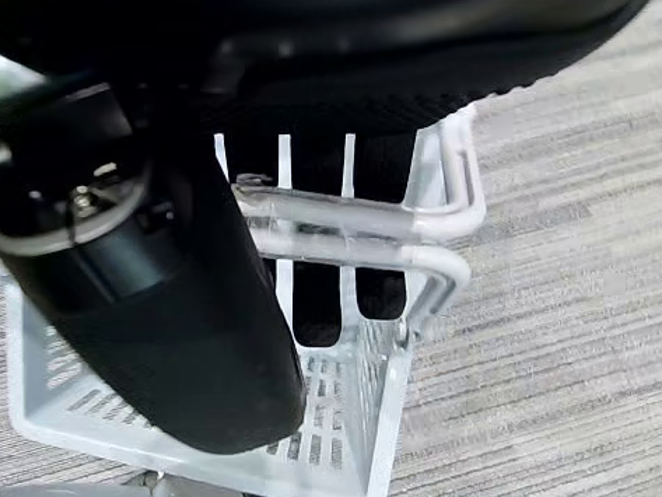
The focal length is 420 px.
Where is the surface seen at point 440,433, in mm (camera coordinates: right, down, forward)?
(152, 260, 602)

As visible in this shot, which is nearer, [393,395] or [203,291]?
[203,291]

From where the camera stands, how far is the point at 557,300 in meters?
0.681

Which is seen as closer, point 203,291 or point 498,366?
point 203,291

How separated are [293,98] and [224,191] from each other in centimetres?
2.0

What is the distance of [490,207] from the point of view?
28.96 inches

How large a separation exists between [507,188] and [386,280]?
0.678m

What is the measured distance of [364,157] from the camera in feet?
0.405

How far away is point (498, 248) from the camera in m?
0.709

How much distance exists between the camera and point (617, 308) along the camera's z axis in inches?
26.76

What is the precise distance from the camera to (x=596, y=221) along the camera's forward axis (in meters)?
0.733

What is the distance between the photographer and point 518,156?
0.775 m

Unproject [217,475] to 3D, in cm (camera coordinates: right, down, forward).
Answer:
(-8.1, 16.1, 28.7)

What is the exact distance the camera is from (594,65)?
855 millimetres

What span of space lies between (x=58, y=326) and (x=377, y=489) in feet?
0.915

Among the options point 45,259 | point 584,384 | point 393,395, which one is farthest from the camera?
point 584,384

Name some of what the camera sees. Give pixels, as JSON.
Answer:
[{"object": "basket", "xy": [284, 476]}]

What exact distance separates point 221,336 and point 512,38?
0.061 meters
